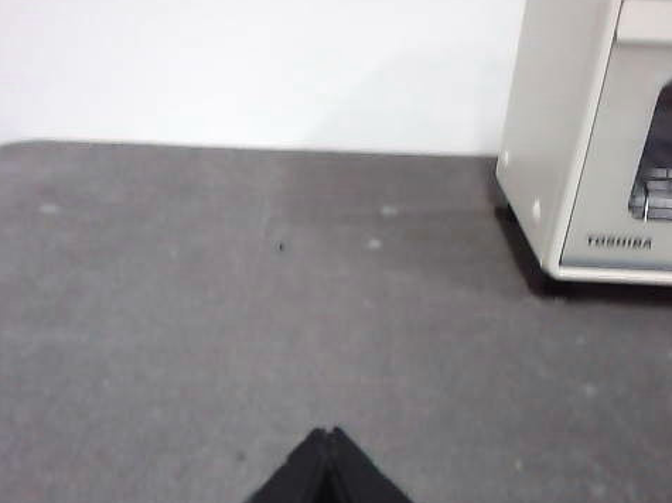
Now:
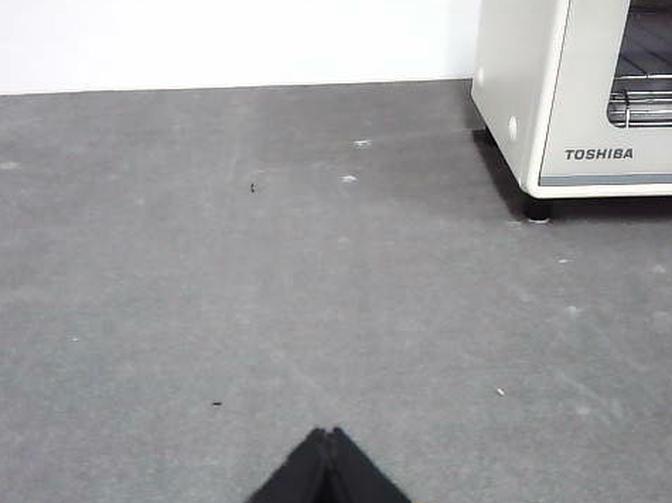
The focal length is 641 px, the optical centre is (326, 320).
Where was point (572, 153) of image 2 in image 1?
[593, 239]
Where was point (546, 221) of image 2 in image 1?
[565, 301]
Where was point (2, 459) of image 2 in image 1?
[30, 496]
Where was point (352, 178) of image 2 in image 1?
[378, 244]
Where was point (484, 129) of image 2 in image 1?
[506, 206]
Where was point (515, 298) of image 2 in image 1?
[533, 374]
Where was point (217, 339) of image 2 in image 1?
[242, 392]
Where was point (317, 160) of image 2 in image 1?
[344, 224]
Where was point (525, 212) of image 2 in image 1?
[545, 291]
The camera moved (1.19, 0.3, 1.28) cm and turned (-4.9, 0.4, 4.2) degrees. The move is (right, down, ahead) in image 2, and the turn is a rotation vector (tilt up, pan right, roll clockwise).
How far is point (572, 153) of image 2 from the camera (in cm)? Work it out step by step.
Match in image 1: (593, 239)
Lens distortion: small
Without the rotation = (593, 239) rotated by (4.9, -0.4, -4.2) degrees = (583, 163)
Parallax in x = 583 - 572 = 11 px
Pixels from centre = 583 - 326 = 257 px
Depth = (focal length · move right - pixels from centre · move ahead) / parallax = (641 · 1.19 - 257 · 1.28) / 11 = (762.79 - 328.96) / 11 = 433.83 / 11 = 39.4 cm
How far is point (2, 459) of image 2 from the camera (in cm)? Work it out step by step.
Match in image 1: (30, 496)
Lens distortion: small
Without the rotation = (30, 496) rotated by (4.9, -0.4, -4.2) degrees = (42, 460)
Parallax in x = 42 - 2 = 40 px
Pixels from centre = 42 - 326 = -284 px
Depth = (focal length · move right - pixels from centre · move ahead) / parallax = (641 · 1.19 - (-284) · 1.28) / 40 = (762.79 - (-363.52)) / 40 = 1126.31 / 40 = 28.2 cm
